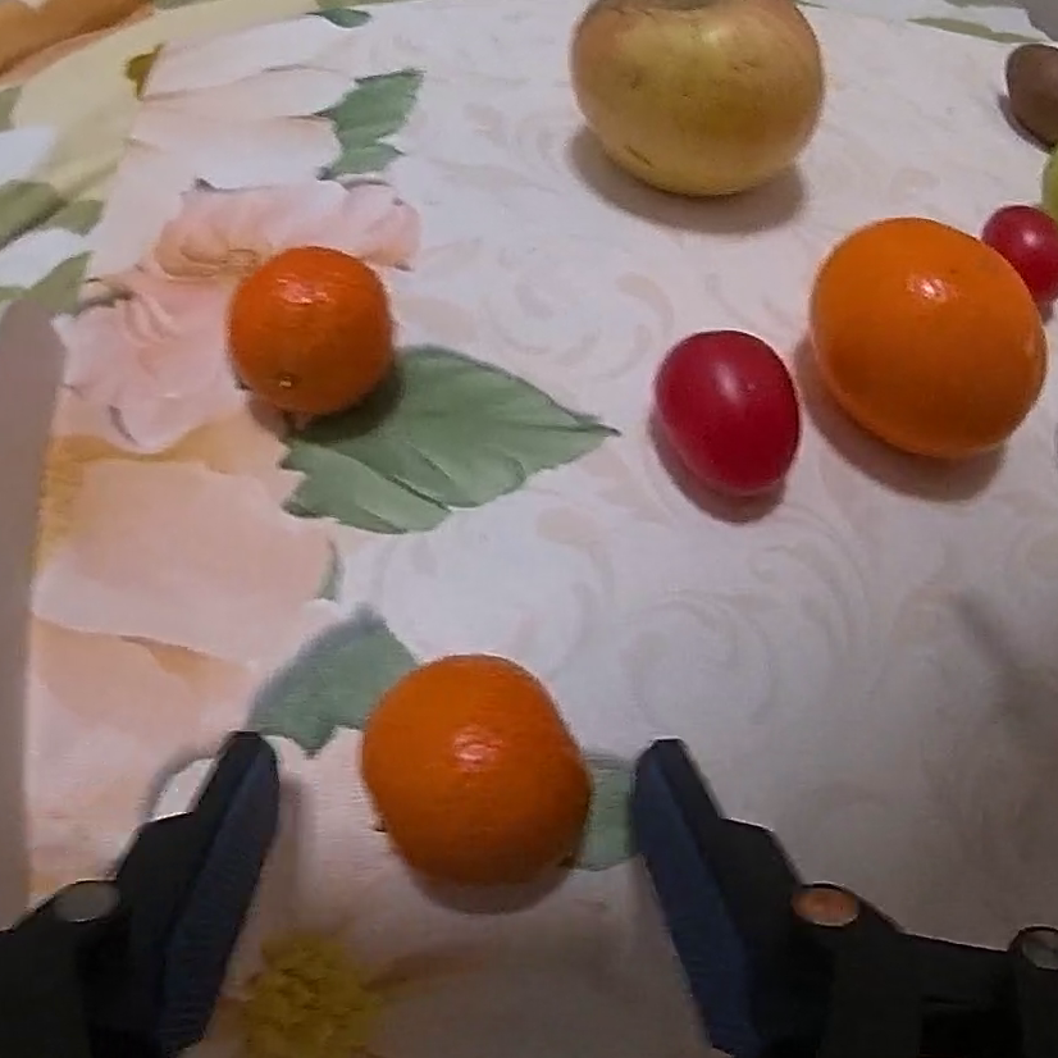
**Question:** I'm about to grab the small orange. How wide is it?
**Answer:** Around 3.1cm, I'd say.

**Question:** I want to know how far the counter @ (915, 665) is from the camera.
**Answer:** Roughly 14.1cm from the viewpoint.

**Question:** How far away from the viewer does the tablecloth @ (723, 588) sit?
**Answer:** Its depth is about 15.1cm.

